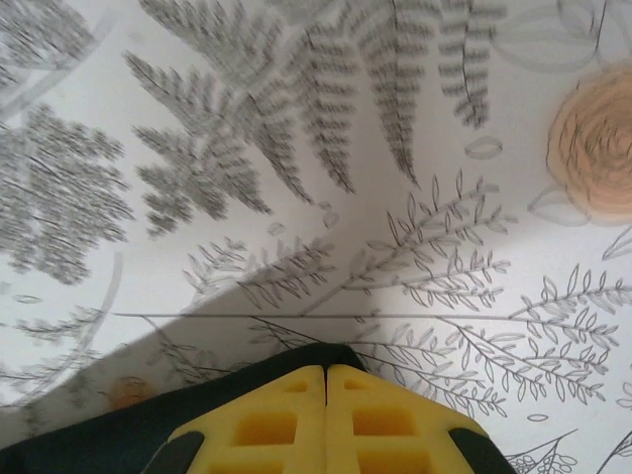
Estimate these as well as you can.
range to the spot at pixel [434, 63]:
103 mm.
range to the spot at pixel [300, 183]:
115 mm.
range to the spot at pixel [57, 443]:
148 mm.
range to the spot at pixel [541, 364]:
116 mm.
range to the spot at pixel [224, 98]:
113 mm.
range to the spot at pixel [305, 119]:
111 mm.
